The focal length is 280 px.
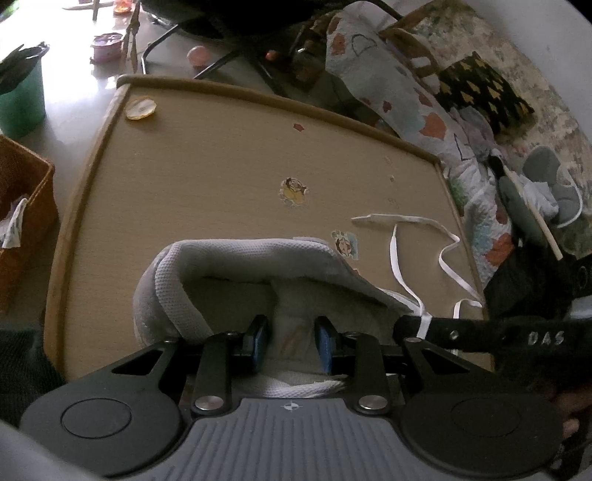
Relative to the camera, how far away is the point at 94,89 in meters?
0.726

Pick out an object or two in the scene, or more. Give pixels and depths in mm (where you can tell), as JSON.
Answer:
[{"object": "pale grey-white shoe", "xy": [236, 266]}, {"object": "tan wooden table", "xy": [221, 155], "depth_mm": 242}, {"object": "white lace", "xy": [449, 270]}, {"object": "green cup", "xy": [20, 99]}]

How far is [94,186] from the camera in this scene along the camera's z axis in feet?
0.585

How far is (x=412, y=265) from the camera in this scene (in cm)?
29.0

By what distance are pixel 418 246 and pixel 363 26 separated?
3.745 ft

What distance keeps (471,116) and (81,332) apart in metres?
1.270

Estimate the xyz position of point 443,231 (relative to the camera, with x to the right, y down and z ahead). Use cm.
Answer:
(20.9, -3.2, 35.1)

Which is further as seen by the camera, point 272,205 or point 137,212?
point 272,205

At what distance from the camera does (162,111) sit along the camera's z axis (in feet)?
0.769

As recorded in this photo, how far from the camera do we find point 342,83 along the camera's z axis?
1135mm

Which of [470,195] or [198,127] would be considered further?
[470,195]

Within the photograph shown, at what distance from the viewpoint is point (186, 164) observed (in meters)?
0.223

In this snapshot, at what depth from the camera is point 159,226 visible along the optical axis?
0.628ft

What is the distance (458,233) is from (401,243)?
153mm

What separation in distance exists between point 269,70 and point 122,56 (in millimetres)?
696

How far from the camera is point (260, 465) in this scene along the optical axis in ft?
0.136

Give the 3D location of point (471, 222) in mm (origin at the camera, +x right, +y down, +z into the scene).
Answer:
(522, -94, 702)

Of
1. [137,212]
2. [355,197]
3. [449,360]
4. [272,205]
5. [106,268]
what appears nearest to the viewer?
[449,360]
